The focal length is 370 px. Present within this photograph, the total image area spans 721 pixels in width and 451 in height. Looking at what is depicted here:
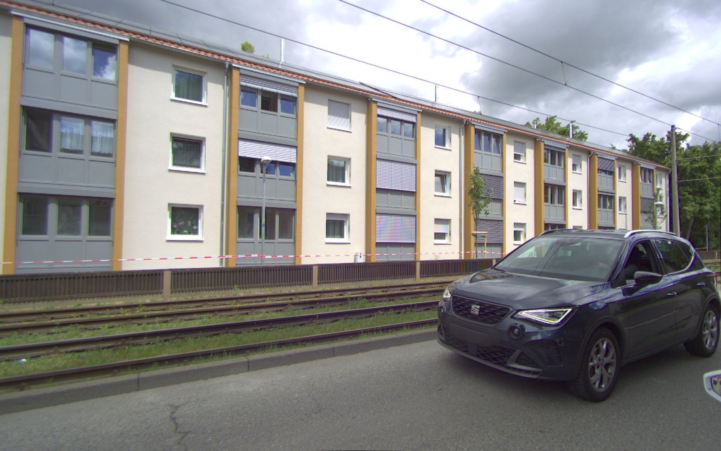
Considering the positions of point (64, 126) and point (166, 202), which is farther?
point (166, 202)

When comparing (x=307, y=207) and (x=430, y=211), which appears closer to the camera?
(x=307, y=207)

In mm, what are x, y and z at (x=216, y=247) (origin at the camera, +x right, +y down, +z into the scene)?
(-6012, 746, 15133)

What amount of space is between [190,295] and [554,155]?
84.5 ft

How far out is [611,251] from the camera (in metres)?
4.54

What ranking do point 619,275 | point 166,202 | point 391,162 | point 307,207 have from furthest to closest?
point 391,162, point 307,207, point 166,202, point 619,275

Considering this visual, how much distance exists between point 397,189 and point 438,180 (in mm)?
4738

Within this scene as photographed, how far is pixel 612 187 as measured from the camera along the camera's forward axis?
98.4ft

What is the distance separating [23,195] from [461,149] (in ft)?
66.3

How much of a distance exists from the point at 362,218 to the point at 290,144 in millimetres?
5009

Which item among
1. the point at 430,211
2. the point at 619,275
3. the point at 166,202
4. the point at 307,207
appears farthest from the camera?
the point at 430,211

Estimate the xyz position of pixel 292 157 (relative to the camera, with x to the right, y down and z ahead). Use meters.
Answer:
(-3.12, -2.99, 16.28)

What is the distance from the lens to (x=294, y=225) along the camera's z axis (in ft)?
53.6

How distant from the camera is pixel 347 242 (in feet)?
59.7

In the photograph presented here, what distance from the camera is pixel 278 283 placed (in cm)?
1077

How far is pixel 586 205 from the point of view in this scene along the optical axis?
2892 cm

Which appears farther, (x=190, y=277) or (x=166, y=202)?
(x=166, y=202)

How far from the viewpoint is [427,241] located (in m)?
20.8

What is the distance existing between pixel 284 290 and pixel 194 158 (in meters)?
8.32

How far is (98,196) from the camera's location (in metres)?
12.8

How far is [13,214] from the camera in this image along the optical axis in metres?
11.6

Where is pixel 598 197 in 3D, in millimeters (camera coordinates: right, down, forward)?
(18676, -2311, 29298)

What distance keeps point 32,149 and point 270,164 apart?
843 cm
